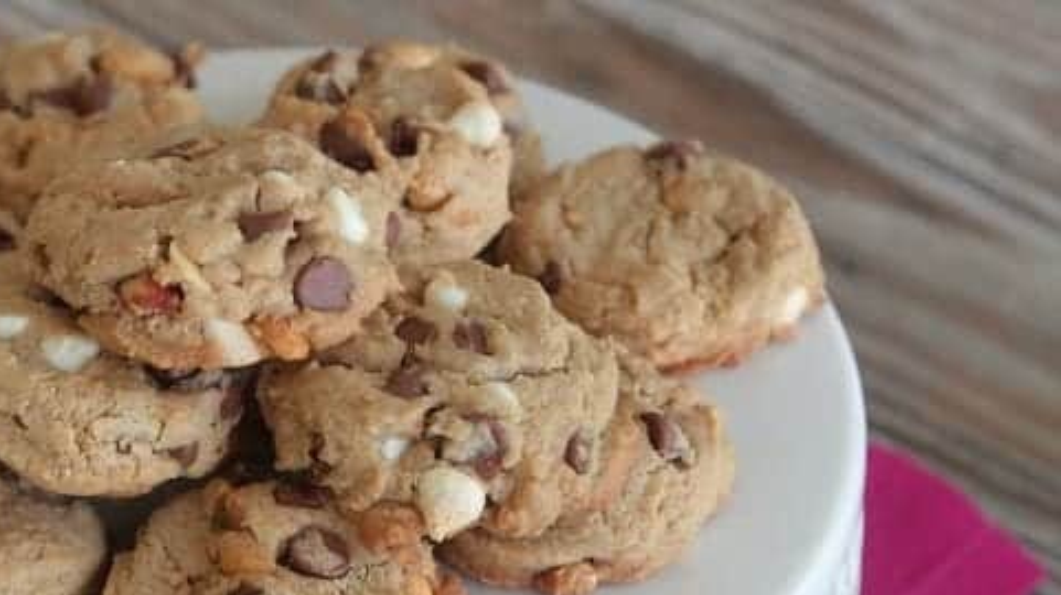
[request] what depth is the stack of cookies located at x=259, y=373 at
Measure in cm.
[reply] ~70.2 centimetres
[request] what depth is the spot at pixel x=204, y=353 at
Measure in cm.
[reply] ~67.1 centimetres
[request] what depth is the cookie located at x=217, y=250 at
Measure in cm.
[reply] ~67.1 centimetres
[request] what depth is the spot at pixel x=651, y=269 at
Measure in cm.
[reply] ~75.6 centimetres
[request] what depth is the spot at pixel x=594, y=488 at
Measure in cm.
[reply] ~69.9 centimetres
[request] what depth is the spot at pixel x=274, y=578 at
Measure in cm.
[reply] ~68.0 centimetres
